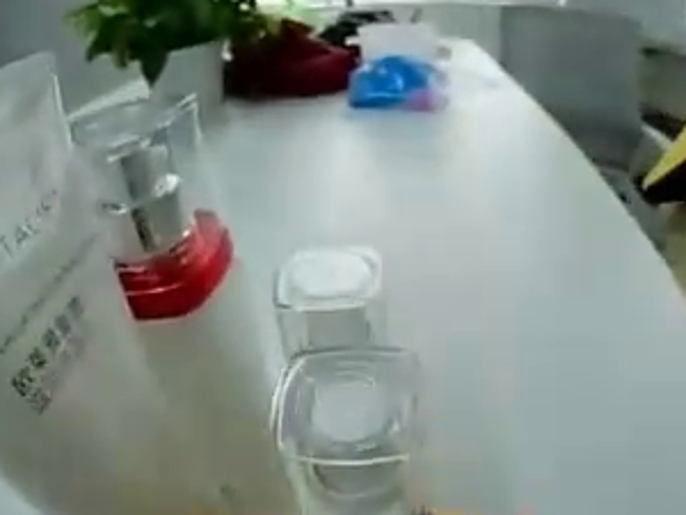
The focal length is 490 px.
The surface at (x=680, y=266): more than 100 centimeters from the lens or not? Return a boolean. true
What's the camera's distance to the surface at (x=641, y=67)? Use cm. 120.5
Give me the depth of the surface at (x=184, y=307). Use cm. 11.5
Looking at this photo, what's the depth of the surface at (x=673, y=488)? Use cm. 16.7
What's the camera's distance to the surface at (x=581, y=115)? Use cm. 132.4
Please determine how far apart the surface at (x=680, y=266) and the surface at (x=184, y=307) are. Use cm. 191.6
